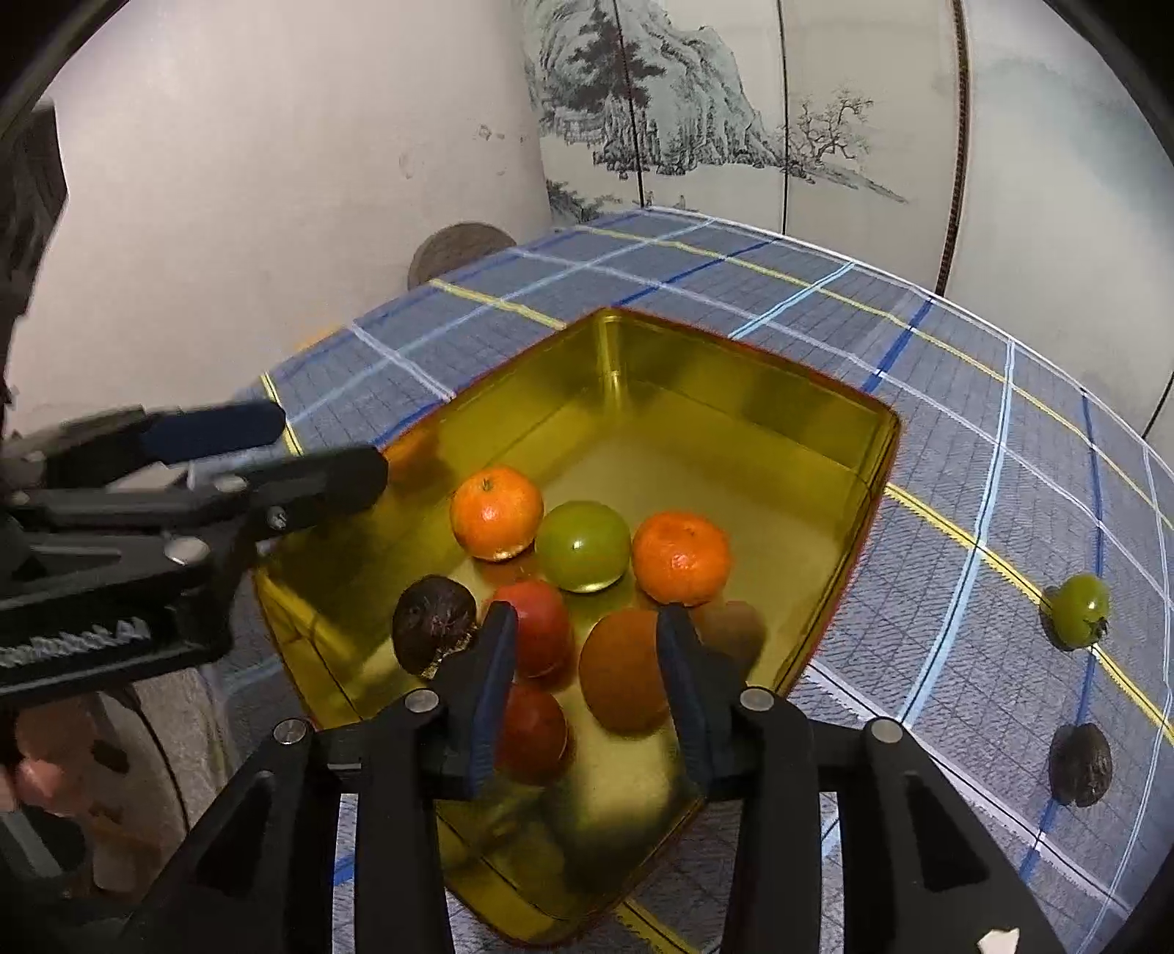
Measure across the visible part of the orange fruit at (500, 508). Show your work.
Real size ≈ 3.9 cm
Opposite edges: (462, 547), (529, 481)
Size in the image = √((529 − 462)² + (547 − 481)²) = 94 px
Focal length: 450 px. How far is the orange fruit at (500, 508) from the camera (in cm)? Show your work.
Depth = focal length × real size ÷ size in the image = 450 × 3.9 ÷ 94 = 18.7 cm
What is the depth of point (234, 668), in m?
0.166
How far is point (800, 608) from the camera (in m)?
0.164
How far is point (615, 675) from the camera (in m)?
0.135
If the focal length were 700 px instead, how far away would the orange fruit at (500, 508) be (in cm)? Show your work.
Depth = focal length × real size ÷ size in the image = 700 × 3.9 ÷ 94 = 29.0 cm
